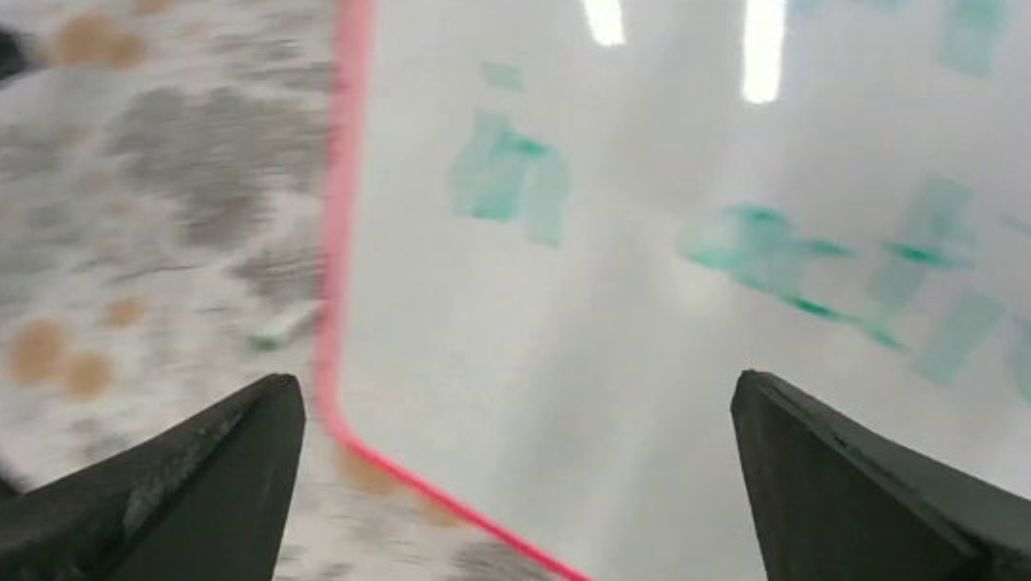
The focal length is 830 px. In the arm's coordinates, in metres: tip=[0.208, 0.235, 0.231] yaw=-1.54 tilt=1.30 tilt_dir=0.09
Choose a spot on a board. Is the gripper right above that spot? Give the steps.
Board: at (830, 100)
Going straight down, the gripper lands at: (620, 530)
Gap right in the picture ≈ 0.074 m
Gap up in the picture ≈ 0.094 m
Picture right, in the arm's axes = (cos(yaw), sin(yaw)) = (cos(-1.54), sin(-1.54)) = (0.031, -1.000)
Picture up, in the arm's axes = (-sin(yaw), cos(yaw)) = (1.000, 0.031)
Move = gap right × picture right + gap up × picture up = 0.074 × (0.031, -1.000) + 0.094 × (1.000, 0.031) = (0.096, -0.071) m
Goal = tip + move = (0.208, 0.235) + (0.096, -0.071) = (0.304, 0.164) m
Distance to move = √(0.096² + (-0.071)²) = 0.119 m
Lined up (within 0.02 m)? 0.119 ≥ 0.02, so no
